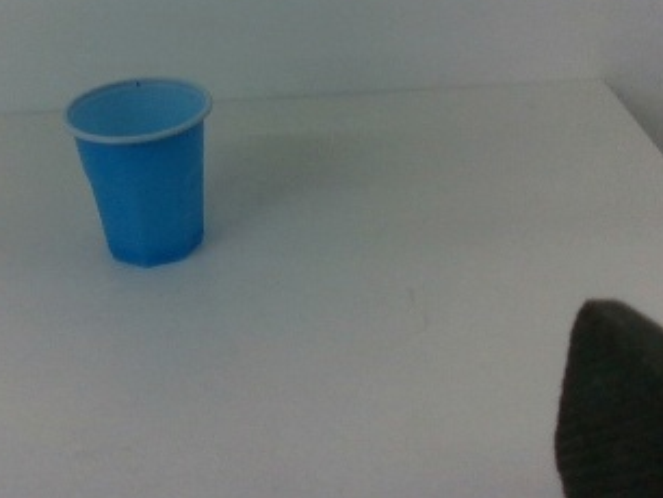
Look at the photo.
need width of the cup @ x=144, y=226
Report lengths in millimetres. Digits only.
Answer:
56
How big is the cup @ x=144, y=226 along its longest side (millimetres)? Digits only.
Answer:
94
